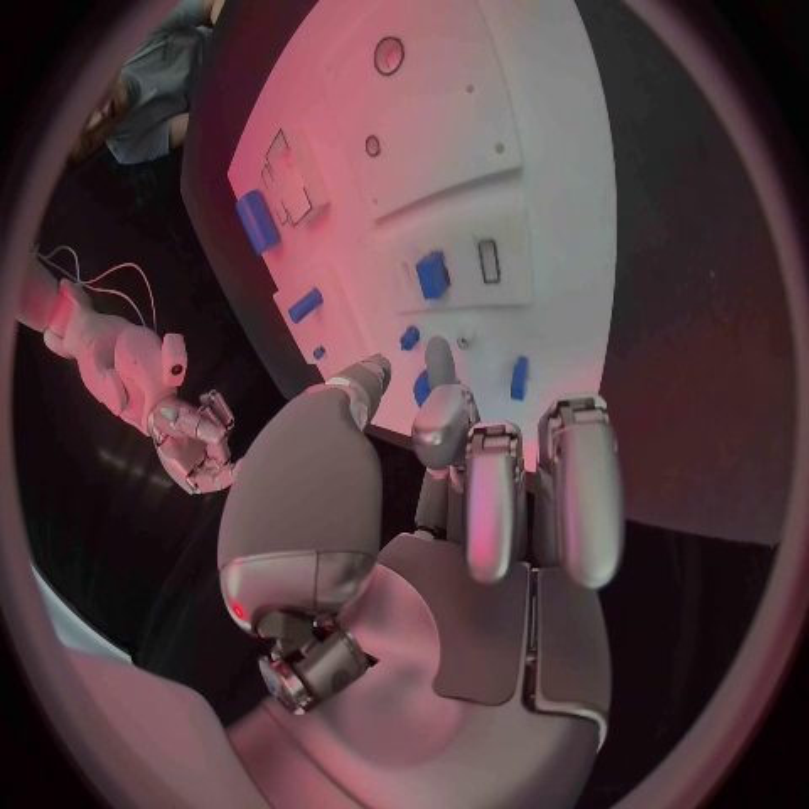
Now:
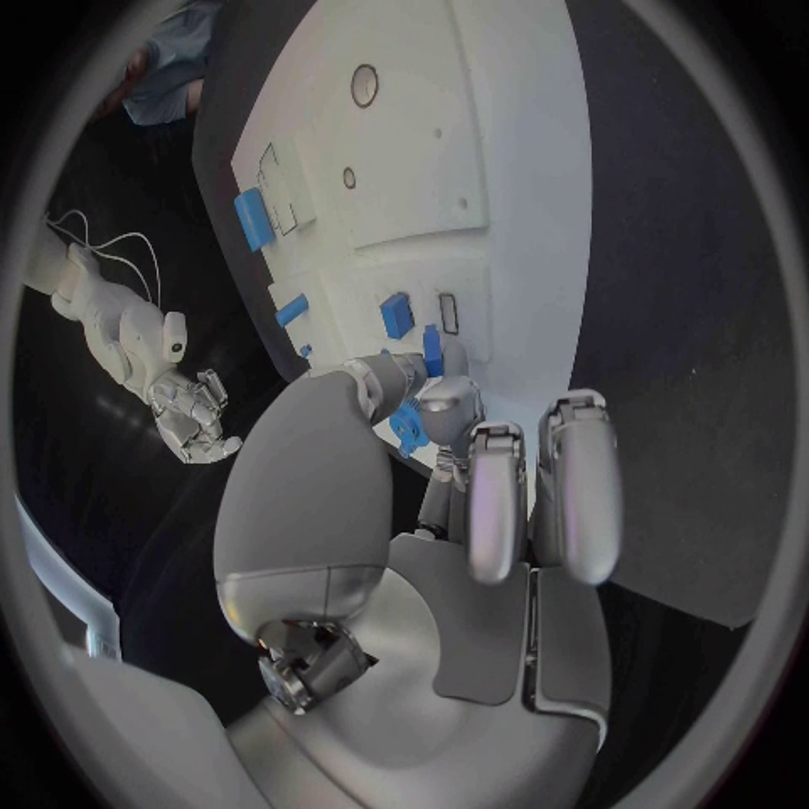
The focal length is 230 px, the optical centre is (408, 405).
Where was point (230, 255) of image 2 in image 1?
[226, 278]
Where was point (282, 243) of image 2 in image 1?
[290, 238]
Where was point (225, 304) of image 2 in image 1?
[221, 337]
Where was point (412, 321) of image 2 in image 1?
[447, 279]
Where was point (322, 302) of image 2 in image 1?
[338, 291]
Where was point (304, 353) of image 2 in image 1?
[316, 356]
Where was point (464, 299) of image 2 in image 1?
[505, 241]
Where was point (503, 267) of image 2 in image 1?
[538, 205]
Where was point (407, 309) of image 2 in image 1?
[441, 267]
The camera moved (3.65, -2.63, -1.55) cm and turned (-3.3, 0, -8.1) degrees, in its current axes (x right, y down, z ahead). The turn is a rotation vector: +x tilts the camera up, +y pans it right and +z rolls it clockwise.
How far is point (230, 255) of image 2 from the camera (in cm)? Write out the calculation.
Same point in image 1: (226, 278)
Lens distortion: too large to triangulate
Depth by eye ≈ 36.4 cm
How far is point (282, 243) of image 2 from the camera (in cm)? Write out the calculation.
Same point in image 1: (290, 238)
Lens distortion: too large to triangulate
Depth by eye ≈ 22.5 cm
